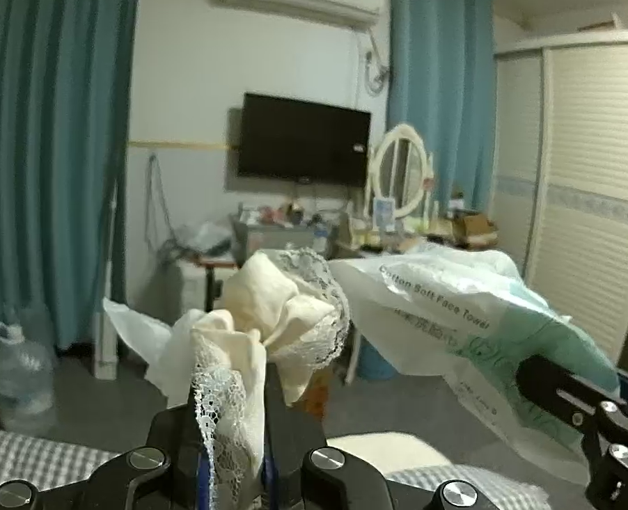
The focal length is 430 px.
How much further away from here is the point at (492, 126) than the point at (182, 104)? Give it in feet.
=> About 2.3 feet
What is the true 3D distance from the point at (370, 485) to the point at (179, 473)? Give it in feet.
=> About 0.1 feet
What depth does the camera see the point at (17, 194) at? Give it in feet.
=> About 5.8 feet
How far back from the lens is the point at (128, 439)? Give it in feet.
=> About 5.0 feet
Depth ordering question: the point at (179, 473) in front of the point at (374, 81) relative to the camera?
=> Yes
